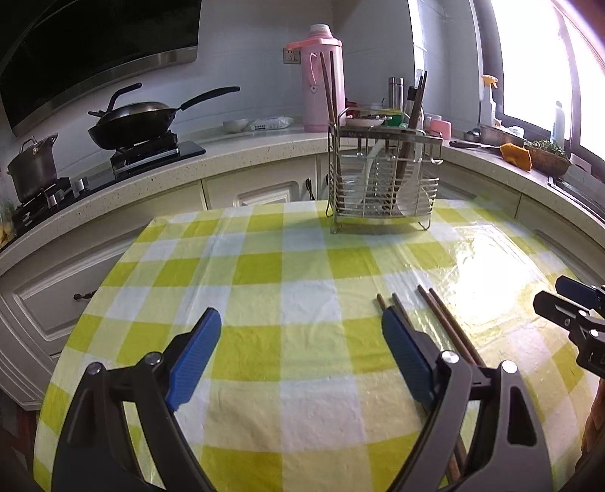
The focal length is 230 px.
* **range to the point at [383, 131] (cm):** 23.9
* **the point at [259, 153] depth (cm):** 46.3
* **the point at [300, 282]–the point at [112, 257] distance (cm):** 46.2
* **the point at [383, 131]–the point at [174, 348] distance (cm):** 28.3
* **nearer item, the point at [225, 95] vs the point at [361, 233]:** point at [361, 233]
